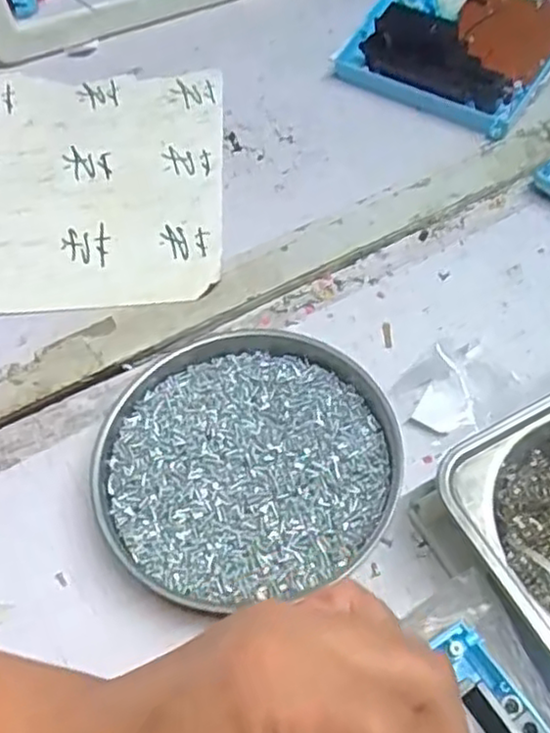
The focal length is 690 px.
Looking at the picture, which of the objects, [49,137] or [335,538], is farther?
[49,137]

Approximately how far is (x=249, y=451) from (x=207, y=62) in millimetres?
339

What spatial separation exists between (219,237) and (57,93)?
7.80 inches

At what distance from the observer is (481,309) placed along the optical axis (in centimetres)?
37.9

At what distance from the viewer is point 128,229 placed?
0.426m

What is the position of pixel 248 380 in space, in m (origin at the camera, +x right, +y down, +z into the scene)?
(-0.014, 0.007, 0.352)

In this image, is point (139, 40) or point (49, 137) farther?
point (139, 40)

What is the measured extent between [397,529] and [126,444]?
13.2 cm

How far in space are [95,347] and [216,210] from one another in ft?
0.381

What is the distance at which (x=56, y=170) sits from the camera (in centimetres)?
45.9

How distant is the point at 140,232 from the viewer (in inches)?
16.60

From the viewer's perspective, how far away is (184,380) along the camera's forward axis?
1.152ft

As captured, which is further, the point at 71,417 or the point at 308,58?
the point at 308,58

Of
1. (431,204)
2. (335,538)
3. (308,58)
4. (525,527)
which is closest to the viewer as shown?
(525,527)

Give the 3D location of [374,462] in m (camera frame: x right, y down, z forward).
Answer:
(0.046, 0.045, 0.320)

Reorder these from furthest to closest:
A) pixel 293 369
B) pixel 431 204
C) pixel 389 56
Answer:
pixel 389 56, pixel 431 204, pixel 293 369

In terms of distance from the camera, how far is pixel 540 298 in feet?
1.252

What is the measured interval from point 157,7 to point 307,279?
0.294 m

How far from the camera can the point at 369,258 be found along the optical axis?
40.4 cm

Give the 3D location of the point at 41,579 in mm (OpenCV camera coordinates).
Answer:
(-104, 95, 312)

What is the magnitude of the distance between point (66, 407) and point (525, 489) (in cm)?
22.8

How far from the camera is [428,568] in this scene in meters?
0.307

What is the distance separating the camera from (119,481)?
0.321 m
